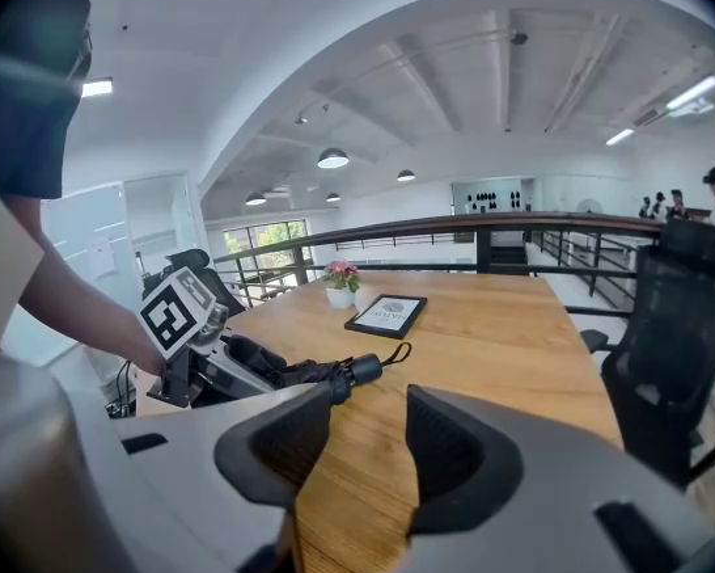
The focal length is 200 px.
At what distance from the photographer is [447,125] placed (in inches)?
150.07

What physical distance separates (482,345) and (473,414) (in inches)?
13.13

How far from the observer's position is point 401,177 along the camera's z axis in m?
5.229

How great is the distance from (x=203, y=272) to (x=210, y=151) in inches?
74.41

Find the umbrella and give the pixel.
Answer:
(328, 378)

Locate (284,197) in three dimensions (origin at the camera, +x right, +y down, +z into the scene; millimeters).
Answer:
(-2220, -2702, 5575)

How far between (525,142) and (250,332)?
6472 millimetres

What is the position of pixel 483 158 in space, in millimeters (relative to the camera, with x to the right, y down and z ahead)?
(3298, -3441, 4130)

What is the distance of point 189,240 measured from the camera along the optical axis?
2485 mm

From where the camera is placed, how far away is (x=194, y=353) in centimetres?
17.7

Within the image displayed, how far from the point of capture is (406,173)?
16.882 ft

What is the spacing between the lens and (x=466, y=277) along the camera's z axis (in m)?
0.690

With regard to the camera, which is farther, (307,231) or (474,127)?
(307,231)

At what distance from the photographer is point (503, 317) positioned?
0.389 metres

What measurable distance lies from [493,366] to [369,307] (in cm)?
34.7

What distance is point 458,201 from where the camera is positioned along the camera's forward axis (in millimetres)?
5456

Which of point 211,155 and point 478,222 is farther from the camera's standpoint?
point 211,155

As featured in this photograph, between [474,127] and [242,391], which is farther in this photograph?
[474,127]
